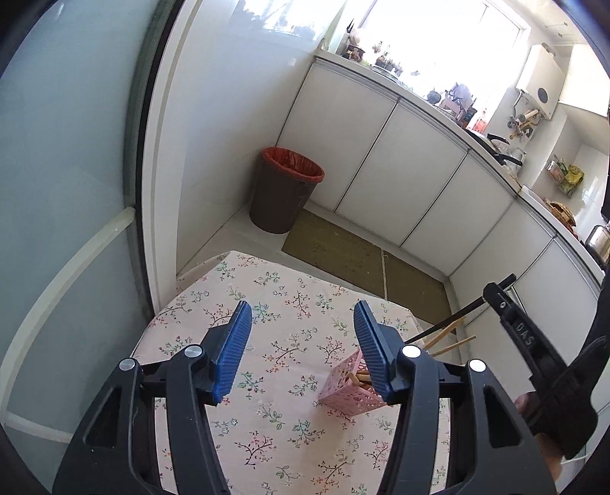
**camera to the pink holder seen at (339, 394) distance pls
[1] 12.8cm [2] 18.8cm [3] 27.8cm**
[3] 27.8cm

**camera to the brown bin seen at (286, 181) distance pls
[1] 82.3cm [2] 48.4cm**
[1] 82.3cm

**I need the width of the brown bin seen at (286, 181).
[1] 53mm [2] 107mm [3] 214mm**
[3] 214mm

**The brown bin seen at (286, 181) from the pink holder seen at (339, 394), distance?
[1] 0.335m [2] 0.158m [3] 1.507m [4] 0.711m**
[4] 0.711m

